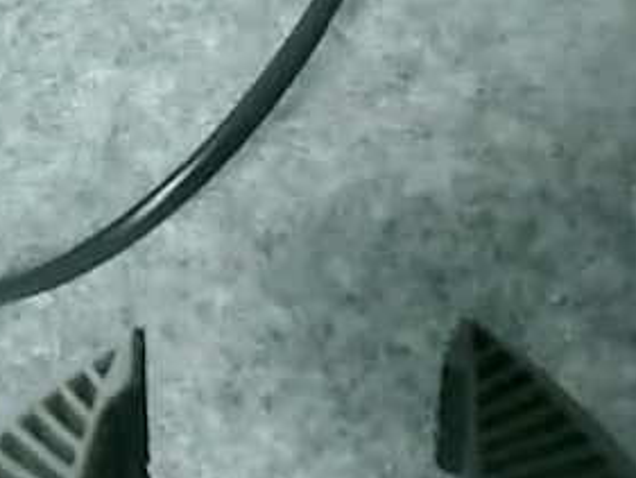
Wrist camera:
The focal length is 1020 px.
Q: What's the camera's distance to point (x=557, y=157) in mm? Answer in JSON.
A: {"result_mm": 163}
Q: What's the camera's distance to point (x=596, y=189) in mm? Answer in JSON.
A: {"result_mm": 161}
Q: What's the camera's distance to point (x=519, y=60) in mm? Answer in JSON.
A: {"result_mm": 167}
